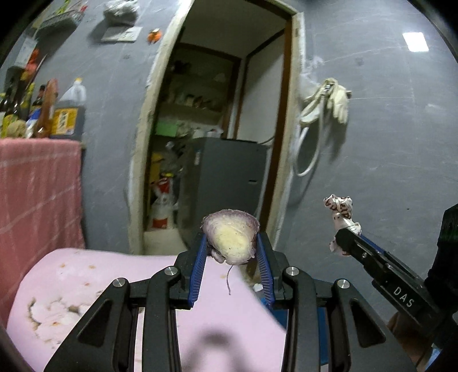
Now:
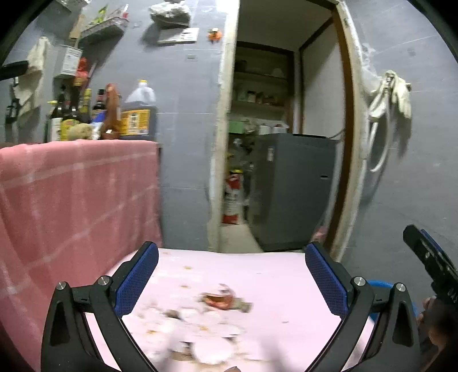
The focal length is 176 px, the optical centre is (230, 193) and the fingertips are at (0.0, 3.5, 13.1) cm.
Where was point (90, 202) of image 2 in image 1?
[12, 198]
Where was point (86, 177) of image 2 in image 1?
[8, 175]
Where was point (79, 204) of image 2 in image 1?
[2, 200]
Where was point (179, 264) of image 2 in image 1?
[86, 263]
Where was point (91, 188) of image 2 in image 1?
[13, 185]
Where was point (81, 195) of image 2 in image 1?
[4, 191]
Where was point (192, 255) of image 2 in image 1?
[99, 255]
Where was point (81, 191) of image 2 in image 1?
[4, 187]
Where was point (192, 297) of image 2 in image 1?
[92, 294]
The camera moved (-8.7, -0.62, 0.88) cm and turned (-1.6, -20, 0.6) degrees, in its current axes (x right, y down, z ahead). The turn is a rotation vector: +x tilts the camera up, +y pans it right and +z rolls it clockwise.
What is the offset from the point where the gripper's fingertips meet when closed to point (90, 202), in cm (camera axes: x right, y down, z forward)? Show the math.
Match in image 1: (12, 198)
Lens distortion: too large to triangulate
Depth ≈ 23.1 cm
Right of the camera ≈ -23.9 cm
Down from the camera ≈ 1.6 cm
From the fingertips = (right, down, depth) − fingertips = (-23.9, 1.6, 23.1) − (0.0, 3.5, 13.1) = (-23.9, -1.9, 10.0) cm
Would the fingertips close on that exact spot? no
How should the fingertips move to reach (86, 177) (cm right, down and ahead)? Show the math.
Match in image 1: (8, 175)
Lens distortion: too large to triangulate
Depth ≈ 21.5 cm
Right of the camera ≈ -23.5 cm
Down from the camera ≈ -2.5 cm
From the fingertips = (right, down, depth) − fingertips = (-23.5, -2.5, 21.5) − (0.0, 3.5, 13.1) = (-23.5, -6.0, 8.4) cm
Would the fingertips close on that exact spot? no
